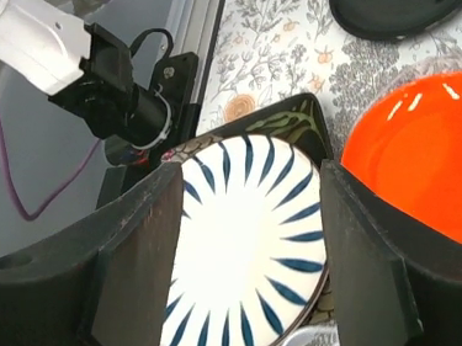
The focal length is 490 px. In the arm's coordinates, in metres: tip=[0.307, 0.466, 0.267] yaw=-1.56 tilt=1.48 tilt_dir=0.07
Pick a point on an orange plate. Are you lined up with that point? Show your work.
Orange plate: pixel (455, 159)
Where the gripper would land if it went straight down: (436, 301)
Offset right in the picture ≈ 0.029 m
Offset up in the picture ≈ 0.097 m
Picture right, in the arm's axes = (cos(yaw), sin(yaw)) = (cos(-1.56), sin(-1.56)) = (0.011, -1.000)
Picture up, in the arm's axes = (-sin(yaw), cos(yaw)) = (1.000, 0.011)
Move = offset right × picture right + offset up × picture up = 0.029 × (0.011, -1.000) + 0.097 × (1.000, 0.011) = (0.097, -0.028) m
Target = tip + move = (0.307, 0.466) + (0.097, -0.028) = (0.404, 0.438) m
Distance to move = √(0.097² + (-0.028)²) = 0.101 m
Lined up (within 0.02 m)? 0.101 ≥ 0.02, so no
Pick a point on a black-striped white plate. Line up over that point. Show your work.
Black-striped white plate: pixel (243, 264)
Where the gripper would land if it went straight down: (436, 301)
Offset right in the picture ≈ -0.149 m
Offset up in the picture ≈ 0.047 m
Picture right, in the arm's axes = (cos(yaw), sin(yaw)) = (cos(-1.56), sin(-1.56)) = (0.011, -1.000)
Picture up, in the arm's axes = (-sin(yaw), cos(yaw)) = (1.000, 0.011)
Move = offset right × picture right + offset up × picture up = -0.149 × (0.011, -1.000) + 0.047 × (1.000, 0.011) = (0.045, 0.150) m
Target = tip + move = (0.307, 0.466) + (0.045, 0.150) = (0.352, 0.616) m
Distance to move = √(0.045² + 0.150²) = 0.157 m
Already lined up (within 0.02 m)? 0.157 ≥ 0.02, so no
